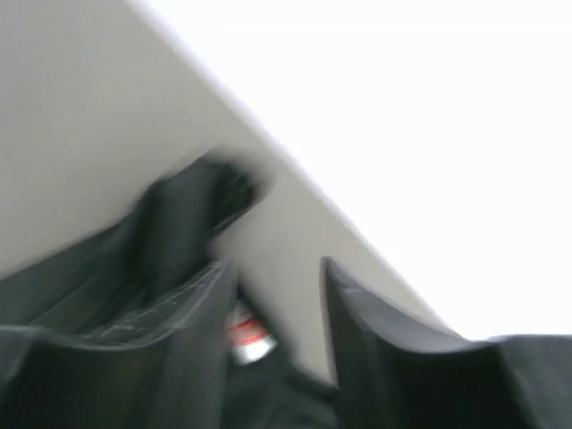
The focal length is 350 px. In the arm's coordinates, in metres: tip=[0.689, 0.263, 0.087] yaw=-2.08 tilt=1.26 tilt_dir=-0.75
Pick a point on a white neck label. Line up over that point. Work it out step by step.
White neck label: pixel (246, 332)
Spot straight below the gripper: (221, 277)
Error right in the image ≈ 0.013 m
Error up in the image ≈ -0.028 m
Image right, in the arm's axes = (cos(yaw), sin(yaw)) = (cos(-2.08), sin(-2.08)) = (-0.487, -0.873)
Image up, in the arm's axes = (-sin(yaw), cos(yaw)) = (0.873, -0.487)
Move = error right × image right + error up × image up = 0.013 × (-0.487, -0.873) + (-0.028) × (0.873, -0.487) = (-0.031, 0.002) m
New position = tip + move = (0.689, 0.263) + (-0.031, 0.002) = (0.658, 0.265) m
Distance to move = √((-0.031)² + 0.002²) = 0.031 m
Already lined up (within 0.02 m)? 0.031 ≥ 0.02, so no
